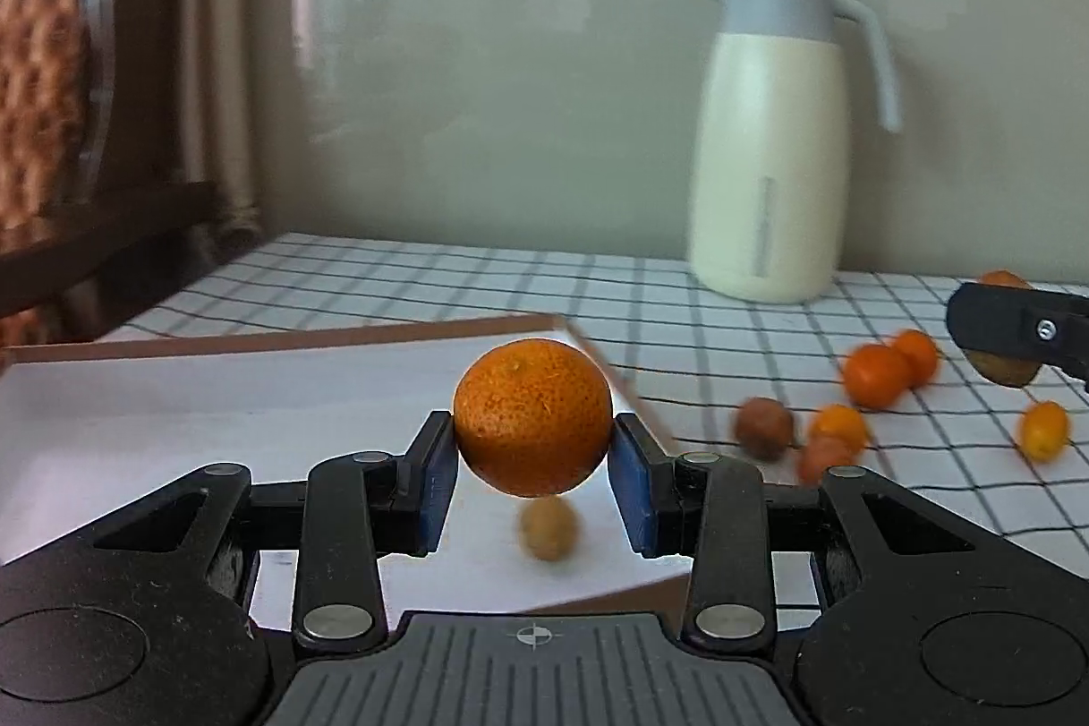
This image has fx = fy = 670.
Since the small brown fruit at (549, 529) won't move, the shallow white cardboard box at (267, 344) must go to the right in the image to meet it.
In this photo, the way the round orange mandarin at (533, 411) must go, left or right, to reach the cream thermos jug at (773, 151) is right.
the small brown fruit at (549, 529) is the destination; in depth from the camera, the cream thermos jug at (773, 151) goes closer
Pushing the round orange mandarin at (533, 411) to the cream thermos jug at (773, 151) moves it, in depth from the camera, farther
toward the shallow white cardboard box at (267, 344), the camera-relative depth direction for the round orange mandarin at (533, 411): farther
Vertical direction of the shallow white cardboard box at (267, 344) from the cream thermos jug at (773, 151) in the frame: down
